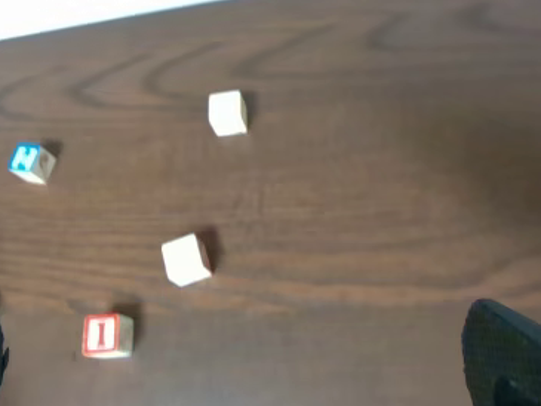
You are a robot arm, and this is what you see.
Q1. how far the cube at 186,252 from gripper fingers
A1. about 30.8cm

Q2. How far sideways must you move the gripper to be aligned with the block at 108,328?
A2. left 9.5cm

Q3. gripper pushed 16cm where it points... still short of the block at 108,328? Write 1 for yes and 0 for no.
A3. 1

